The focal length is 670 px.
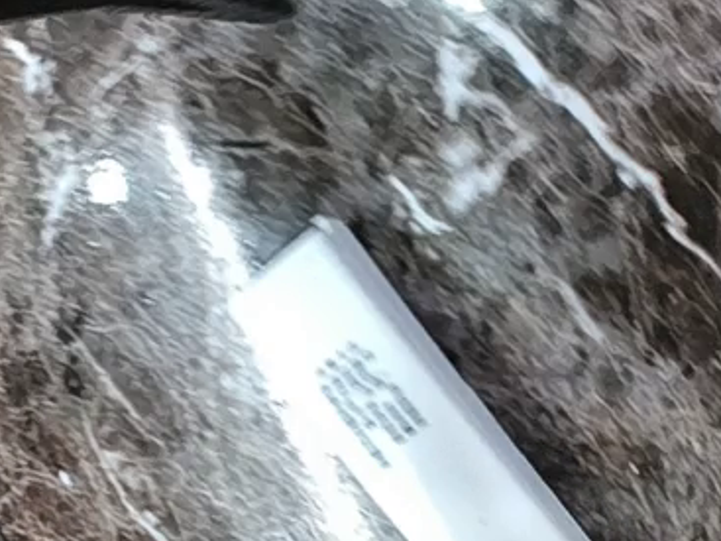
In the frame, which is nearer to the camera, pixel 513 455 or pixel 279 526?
pixel 513 455

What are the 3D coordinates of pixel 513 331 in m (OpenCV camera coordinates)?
(0.038, 0.015, 0.162)

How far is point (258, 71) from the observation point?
0.18m

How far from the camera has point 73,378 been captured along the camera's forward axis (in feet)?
0.64

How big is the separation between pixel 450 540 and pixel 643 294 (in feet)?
0.24

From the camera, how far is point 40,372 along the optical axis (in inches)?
7.78

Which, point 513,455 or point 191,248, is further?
point 191,248

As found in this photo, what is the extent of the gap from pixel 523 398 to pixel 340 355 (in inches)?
1.95

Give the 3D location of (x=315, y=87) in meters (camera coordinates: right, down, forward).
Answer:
(-0.012, -0.048, 0.174)

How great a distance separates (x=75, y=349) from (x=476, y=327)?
12.0cm

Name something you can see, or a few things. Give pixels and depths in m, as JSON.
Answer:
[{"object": "remote control", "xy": [411, 447], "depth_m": 0.142}]

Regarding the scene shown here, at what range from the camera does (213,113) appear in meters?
0.18

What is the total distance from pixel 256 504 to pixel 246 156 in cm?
9.6

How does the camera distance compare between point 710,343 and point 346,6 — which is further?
point 346,6

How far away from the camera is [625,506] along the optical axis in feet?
0.51

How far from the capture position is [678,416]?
0.15m

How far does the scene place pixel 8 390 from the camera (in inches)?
7.93

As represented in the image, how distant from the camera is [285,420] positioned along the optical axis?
17.7 centimetres
